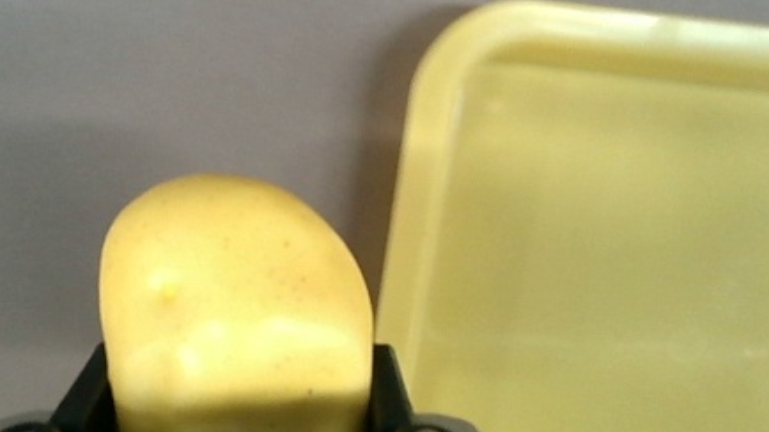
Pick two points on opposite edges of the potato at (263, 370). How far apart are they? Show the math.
Real size ≈ 5.1 cm
Opposite edges: (107, 370), (372, 370)
Size in the image = 372 − 107 = 265 px
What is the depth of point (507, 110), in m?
0.264
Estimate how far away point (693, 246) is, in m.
0.275
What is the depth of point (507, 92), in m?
0.262
